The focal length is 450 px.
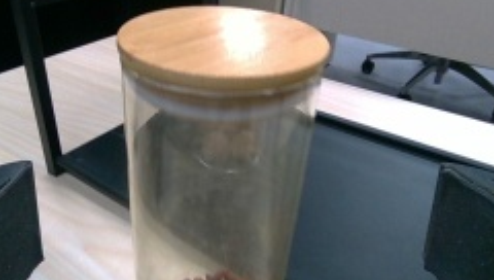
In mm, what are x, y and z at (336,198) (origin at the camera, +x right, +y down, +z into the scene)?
(61, 41, 321)

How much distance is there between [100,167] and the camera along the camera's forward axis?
32.7 cm

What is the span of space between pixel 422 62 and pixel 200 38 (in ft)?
7.439

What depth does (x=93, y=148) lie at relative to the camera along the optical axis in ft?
1.133

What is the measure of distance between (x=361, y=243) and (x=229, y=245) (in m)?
0.158

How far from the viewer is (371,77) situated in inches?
89.32

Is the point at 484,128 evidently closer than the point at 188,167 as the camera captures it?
No

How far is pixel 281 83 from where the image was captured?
0.407 ft

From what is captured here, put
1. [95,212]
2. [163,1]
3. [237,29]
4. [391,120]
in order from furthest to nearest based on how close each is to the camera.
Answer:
[163,1], [391,120], [95,212], [237,29]

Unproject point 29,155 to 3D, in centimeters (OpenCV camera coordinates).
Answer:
(-17.8, 1.2, 34.7)

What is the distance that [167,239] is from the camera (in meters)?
0.151

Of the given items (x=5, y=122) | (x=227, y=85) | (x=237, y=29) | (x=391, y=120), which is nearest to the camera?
(x=227, y=85)

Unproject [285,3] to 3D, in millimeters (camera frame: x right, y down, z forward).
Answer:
(141, -534, 1790)

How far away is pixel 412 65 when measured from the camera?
8.044 feet

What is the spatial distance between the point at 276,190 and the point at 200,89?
46 millimetres

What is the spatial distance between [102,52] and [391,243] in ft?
1.375

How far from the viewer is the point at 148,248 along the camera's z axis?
0.158 m

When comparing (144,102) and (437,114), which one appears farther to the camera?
(437,114)

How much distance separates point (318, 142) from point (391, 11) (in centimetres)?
136.6

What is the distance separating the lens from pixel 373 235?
292 millimetres

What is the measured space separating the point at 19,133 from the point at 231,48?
12.24 inches

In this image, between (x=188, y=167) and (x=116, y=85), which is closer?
(x=188, y=167)

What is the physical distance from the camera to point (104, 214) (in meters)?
0.295
